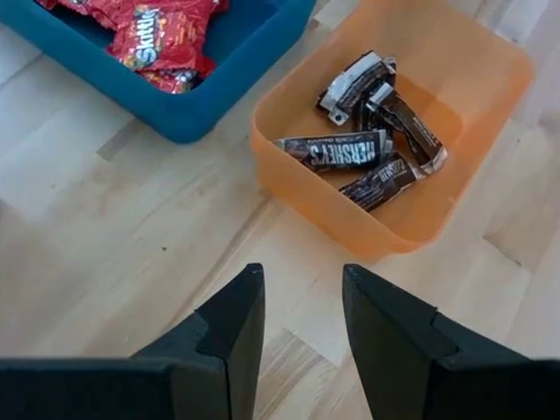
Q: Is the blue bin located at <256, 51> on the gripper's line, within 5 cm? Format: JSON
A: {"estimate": false}
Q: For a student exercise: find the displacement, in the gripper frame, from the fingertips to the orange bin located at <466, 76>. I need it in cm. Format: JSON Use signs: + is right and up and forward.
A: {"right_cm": 15, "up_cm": 6, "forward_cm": 23}
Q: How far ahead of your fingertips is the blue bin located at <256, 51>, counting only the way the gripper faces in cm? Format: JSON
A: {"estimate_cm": 19}
